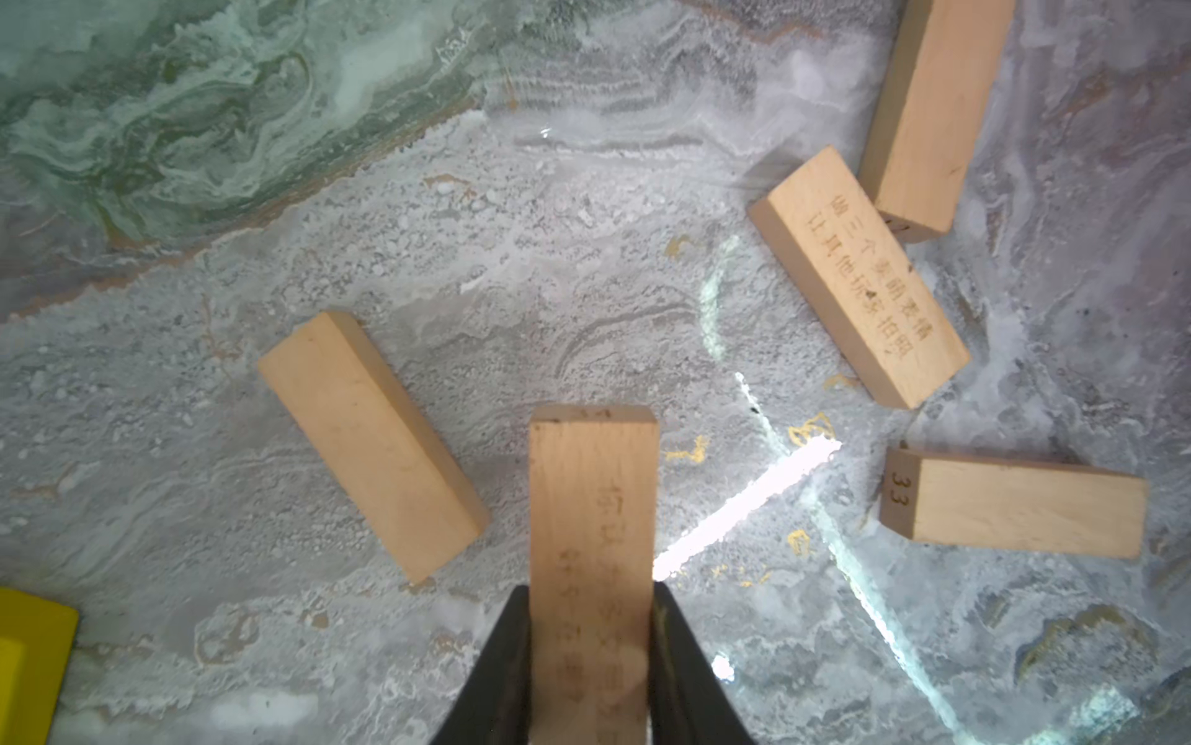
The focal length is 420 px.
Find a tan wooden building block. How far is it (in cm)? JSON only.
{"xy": [961, 500], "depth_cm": 12.8}
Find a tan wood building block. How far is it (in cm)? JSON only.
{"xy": [329, 376], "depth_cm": 11.7}
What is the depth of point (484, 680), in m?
0.067
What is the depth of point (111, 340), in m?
0.128
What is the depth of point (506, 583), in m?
0.136
